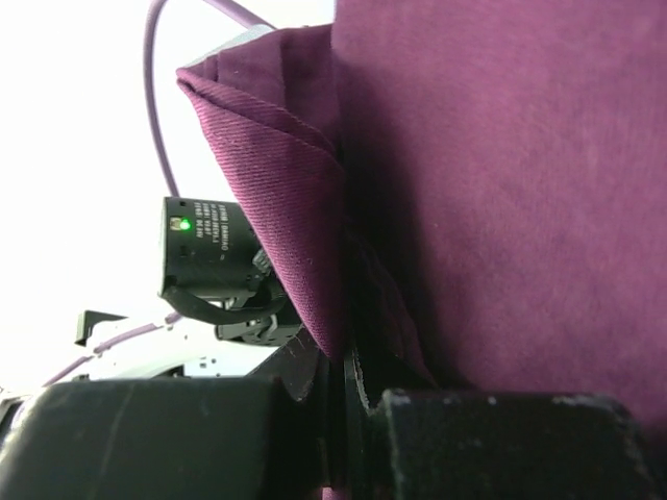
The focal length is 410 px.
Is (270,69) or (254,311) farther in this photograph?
(254,311)

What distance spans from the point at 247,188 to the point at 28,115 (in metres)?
0.726

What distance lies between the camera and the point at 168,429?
1.23 inches

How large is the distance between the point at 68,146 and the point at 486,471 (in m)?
0.787

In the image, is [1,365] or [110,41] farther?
[1,365]

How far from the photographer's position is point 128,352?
1.233 ft

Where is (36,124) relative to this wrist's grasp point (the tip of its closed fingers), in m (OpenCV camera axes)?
(-0.469, -0.222, 0.475)

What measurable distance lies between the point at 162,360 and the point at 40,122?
0.500 metres

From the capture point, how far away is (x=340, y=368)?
83mm

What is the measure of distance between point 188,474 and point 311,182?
2.82 inches

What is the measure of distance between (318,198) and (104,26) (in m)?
0.671

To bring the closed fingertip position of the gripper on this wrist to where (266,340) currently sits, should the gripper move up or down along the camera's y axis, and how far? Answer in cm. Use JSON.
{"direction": "down", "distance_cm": 4.3}

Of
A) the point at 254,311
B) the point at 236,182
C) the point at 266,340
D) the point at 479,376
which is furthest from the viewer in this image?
the point at 266,340

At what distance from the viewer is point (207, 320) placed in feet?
0.770

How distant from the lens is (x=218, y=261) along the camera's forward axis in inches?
8.46

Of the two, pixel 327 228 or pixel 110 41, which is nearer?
pixel 327 228

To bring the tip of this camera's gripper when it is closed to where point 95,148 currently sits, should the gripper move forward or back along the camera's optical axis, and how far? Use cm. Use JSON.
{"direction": "forward", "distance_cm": 50.7}

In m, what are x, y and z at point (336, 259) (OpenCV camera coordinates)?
(-0.001, 0.001, 0.099)

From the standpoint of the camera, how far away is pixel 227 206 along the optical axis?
0.753 ft

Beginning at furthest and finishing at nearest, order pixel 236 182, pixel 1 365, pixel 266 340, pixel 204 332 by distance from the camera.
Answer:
pixel 1 365 > pixel 204 332 > pixel 266 340 > pixel 236 182

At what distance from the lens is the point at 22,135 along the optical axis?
2.060 ft

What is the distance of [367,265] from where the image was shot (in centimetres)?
12.7

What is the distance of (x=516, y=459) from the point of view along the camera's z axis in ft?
0.097

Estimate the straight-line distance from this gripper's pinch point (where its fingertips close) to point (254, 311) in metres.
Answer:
0.124

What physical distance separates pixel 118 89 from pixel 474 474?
2.432 ft

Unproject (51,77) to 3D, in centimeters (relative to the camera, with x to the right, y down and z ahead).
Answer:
(-43.0, -26.5, 60.0)

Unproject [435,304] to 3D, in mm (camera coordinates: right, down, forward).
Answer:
(27, 14, 121)
